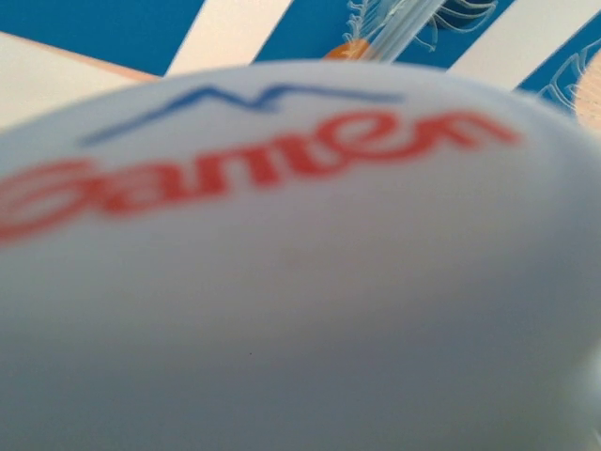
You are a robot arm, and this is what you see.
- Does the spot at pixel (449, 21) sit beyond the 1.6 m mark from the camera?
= No.
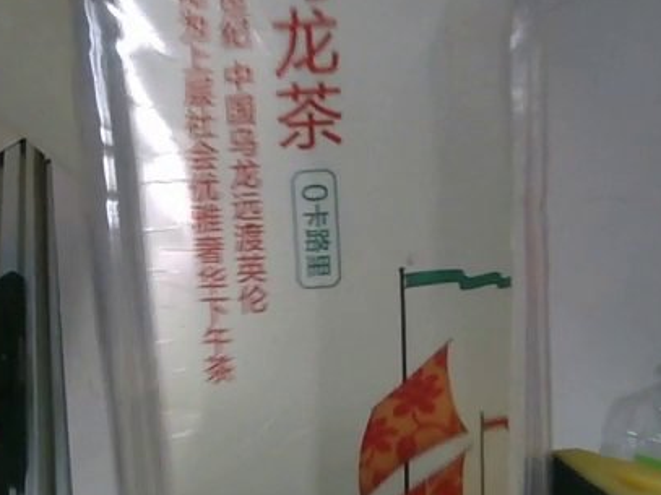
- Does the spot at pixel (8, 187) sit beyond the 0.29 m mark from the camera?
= Yes.
